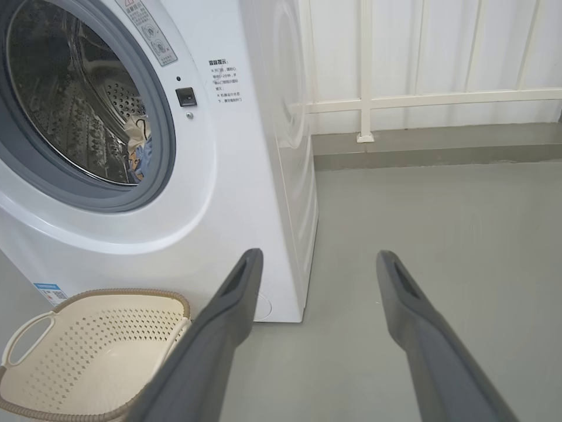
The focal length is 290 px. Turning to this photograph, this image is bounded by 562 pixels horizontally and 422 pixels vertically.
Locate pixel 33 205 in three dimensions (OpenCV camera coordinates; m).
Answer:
(-0.434, -0.010, 0.537)

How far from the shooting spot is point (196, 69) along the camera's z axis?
1.145 ft

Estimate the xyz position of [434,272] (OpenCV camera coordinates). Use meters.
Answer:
(0.351, 0.140, 0.625)

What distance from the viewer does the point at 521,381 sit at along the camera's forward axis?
1.352 feet

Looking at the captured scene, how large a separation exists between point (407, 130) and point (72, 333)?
4.053 ft

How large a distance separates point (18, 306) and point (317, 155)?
972 millimetres

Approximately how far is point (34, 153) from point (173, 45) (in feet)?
1.160

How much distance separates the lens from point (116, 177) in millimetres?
607

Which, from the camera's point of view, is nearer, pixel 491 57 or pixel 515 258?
pixel 515 258

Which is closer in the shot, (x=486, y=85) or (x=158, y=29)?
(x=158, y=29)

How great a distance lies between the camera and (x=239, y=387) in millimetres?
512

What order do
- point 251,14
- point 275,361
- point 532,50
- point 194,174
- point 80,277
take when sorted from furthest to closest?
point 532,50, point 80,277, point 275,361, point 194,174, point 251,14

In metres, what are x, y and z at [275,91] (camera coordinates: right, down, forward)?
(-0.006, -0.165, 0.398)

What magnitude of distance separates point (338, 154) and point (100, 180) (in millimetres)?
759

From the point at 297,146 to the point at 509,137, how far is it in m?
0.920

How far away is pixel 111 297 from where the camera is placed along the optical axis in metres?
0.585

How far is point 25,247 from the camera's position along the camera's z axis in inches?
22.63

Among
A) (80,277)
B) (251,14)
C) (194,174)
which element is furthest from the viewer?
(80,277)

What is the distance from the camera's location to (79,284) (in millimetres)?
616

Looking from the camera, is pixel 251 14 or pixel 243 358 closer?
pixel 251 14

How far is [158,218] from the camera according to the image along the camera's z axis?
1.637 feet

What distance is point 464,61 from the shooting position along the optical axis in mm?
940

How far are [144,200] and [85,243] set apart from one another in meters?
0.172
